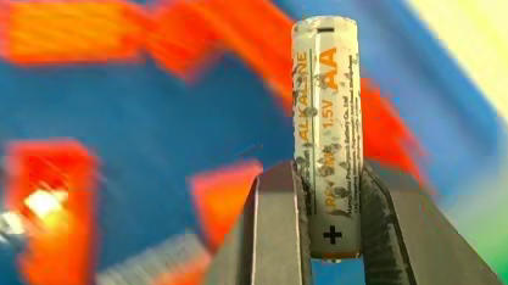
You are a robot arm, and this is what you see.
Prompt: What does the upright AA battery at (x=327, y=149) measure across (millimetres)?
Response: 14 mm

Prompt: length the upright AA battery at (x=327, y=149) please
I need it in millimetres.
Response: 51 mm

